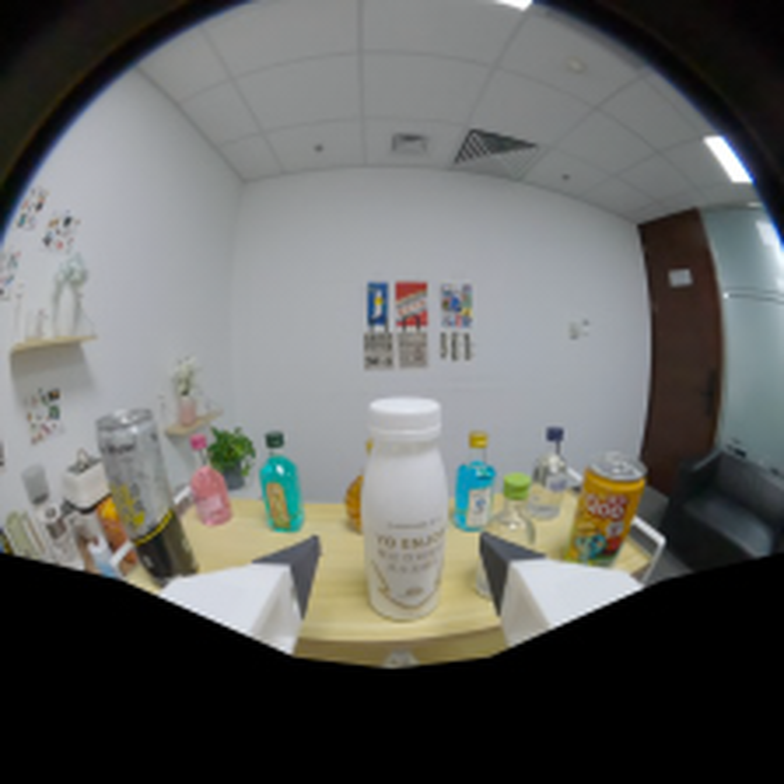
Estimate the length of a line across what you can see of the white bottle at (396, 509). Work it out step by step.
Real span ≈ 4.7 cm
Opposite edges: (362, 509), (446, 509)
Span in the image = 446 - 362 = 84 px
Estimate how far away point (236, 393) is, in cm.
195.2
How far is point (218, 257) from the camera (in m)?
1.590
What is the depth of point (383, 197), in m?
1.806
